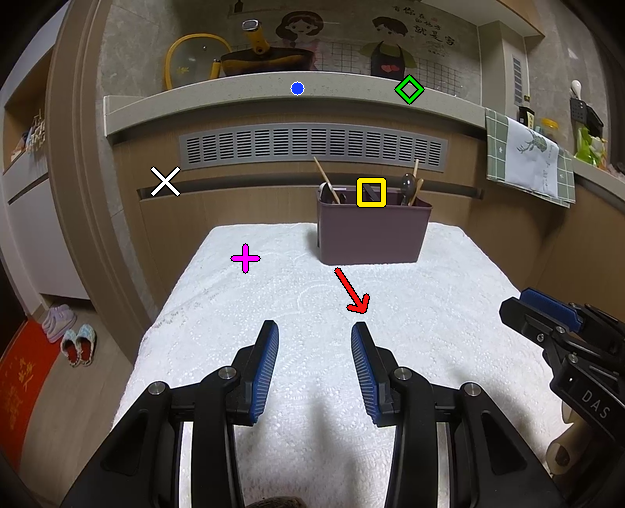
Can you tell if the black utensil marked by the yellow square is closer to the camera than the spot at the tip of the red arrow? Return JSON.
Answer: {"value": false}
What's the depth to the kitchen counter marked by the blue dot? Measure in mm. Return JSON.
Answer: {"value_mm": 357}
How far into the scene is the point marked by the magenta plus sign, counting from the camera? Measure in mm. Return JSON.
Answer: {"value_mm": 403}
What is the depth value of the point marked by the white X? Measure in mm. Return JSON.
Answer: {"value_mm": 450}
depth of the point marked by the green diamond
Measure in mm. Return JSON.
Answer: {"value_mm": 358}
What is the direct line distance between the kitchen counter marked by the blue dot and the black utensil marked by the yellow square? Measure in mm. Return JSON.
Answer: {"value_mm": 243}
